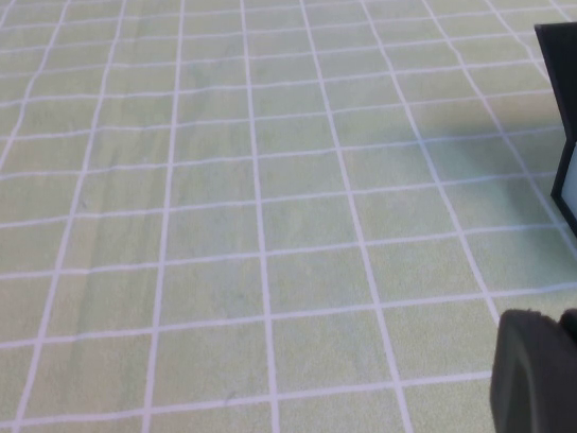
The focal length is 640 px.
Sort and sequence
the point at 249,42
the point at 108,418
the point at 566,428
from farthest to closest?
the point at 249,42 → the point at 108,418 → the point at 566,428

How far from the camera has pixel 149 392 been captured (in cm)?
26.1

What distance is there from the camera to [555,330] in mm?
101

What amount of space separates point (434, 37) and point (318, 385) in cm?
30.6

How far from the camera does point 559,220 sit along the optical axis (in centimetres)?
31.9

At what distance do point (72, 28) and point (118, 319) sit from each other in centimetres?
31.7

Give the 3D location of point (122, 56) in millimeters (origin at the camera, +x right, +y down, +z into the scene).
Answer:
(-123, -118, 480)

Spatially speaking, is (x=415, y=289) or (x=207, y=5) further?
(x=207, y=5)

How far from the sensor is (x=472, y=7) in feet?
1.64

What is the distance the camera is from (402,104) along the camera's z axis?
1.337 feet

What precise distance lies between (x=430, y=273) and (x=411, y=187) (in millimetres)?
64

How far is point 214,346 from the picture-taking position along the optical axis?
276mm

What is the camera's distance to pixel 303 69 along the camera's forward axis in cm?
44.9

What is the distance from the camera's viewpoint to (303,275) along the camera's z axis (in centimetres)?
30.4

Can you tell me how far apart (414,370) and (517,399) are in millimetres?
169

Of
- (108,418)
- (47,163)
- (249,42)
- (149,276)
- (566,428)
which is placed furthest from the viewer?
(249,42)

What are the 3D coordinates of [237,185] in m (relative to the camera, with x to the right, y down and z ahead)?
(-0.029, -0.018, 0.358)

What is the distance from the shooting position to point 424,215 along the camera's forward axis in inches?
12.93

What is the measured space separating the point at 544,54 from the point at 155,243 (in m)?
0.21

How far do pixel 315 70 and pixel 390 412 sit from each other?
10.55 inches

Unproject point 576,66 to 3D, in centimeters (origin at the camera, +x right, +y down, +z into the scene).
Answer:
(13.1, -6.9, 29.3)

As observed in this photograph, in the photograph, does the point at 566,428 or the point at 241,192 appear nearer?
the point at 566,428
